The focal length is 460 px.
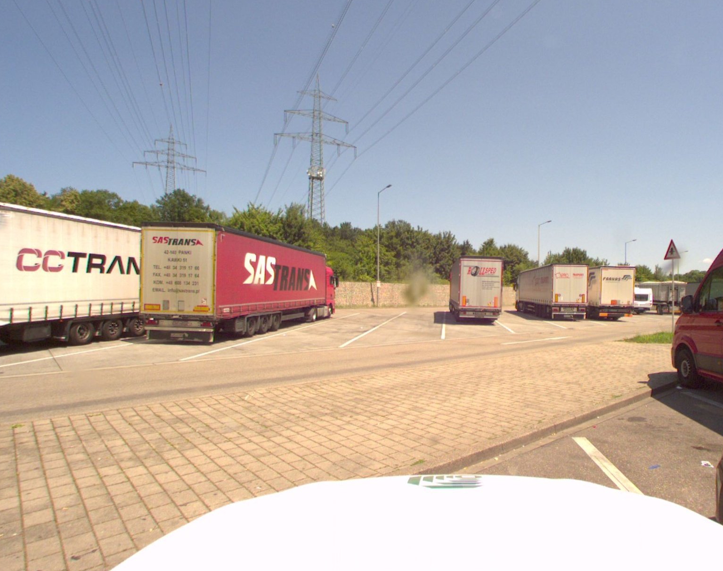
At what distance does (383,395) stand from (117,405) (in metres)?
3.88

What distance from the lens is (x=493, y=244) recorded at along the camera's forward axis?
68043 mm

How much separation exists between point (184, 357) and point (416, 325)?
1436 cm

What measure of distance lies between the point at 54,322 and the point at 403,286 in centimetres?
3870

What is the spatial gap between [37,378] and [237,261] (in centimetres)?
770

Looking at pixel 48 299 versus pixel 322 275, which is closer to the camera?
pixel 48 299

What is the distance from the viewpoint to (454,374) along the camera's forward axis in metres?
8.38

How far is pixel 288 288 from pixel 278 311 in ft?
5.37

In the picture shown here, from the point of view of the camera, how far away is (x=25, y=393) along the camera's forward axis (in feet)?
28.6

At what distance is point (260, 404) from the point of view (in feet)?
21.2

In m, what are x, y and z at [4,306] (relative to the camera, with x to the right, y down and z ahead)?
(-9.25, 0.59, 13.96)

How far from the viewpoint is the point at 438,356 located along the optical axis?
12189mm

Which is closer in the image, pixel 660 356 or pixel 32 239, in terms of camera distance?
pixel 660 356

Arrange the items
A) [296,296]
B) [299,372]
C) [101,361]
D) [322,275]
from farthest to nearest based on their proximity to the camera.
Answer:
[322,275] > [296,296] > [101,361] > [299,372]

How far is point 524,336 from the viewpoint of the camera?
18438 mm

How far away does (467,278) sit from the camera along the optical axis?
2602 cm

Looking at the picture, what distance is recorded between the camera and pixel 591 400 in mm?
6004

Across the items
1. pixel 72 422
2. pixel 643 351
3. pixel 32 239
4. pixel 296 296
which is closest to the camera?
pixel 72 422

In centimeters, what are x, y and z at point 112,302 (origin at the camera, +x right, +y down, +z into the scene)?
(-839, 61, 1758)

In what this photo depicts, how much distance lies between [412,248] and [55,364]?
47.5 m

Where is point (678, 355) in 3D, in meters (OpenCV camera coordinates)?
(5.84, 1.26, 7.52)

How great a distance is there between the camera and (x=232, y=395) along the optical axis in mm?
7078

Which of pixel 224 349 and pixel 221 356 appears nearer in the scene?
pixel 221 356
